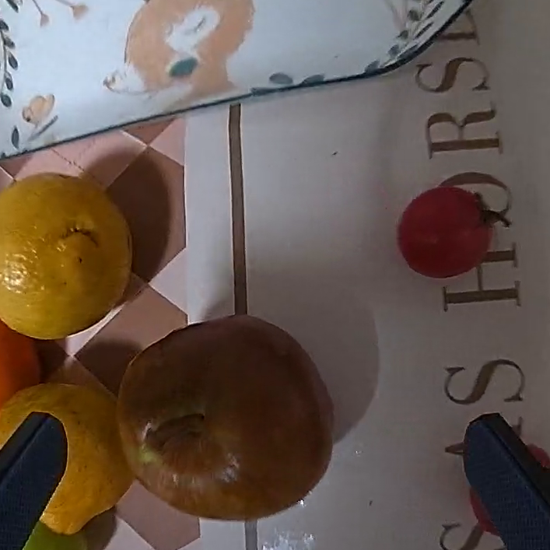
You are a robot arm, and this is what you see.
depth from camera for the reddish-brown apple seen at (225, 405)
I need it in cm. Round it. 12 centimetres
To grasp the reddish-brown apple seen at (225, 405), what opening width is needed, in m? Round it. 0.06 metres
